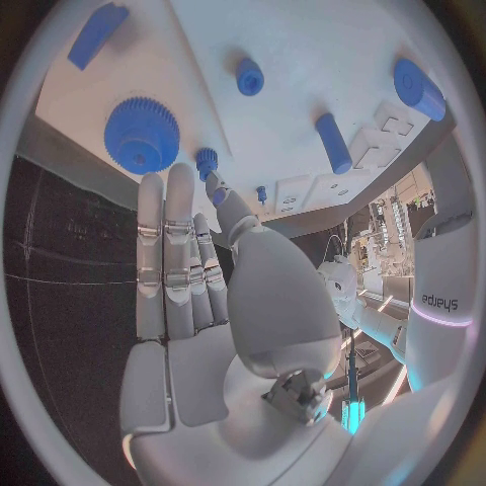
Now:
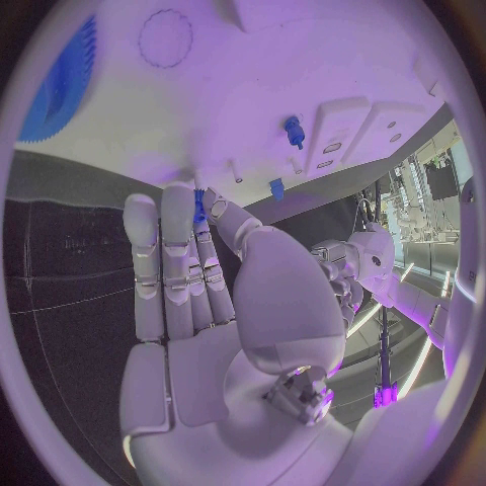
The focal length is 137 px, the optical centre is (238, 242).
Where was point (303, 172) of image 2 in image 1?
[271, 213]
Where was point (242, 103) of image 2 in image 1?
[234, 180]
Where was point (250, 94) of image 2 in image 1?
[238, 178]
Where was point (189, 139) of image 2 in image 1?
[205, 190]
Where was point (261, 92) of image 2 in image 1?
[244, 177]
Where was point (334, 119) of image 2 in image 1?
[286, 188]
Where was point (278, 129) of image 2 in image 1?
[253, 191]
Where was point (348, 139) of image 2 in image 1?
[301, 195]
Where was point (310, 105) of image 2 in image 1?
[271, 181]
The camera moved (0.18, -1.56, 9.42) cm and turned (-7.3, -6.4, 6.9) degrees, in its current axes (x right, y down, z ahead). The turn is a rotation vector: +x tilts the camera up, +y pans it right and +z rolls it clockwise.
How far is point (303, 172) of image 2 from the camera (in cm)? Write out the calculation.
Same point in image 1: (271, 213)
Lens distortion: too large to triangulate
Depth ≈ 19.2 cm
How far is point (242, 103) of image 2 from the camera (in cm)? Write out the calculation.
Same point in image 1: (234, 180)
Lens distortion: too large to triangulate
Depth ≈ 7.1 cm
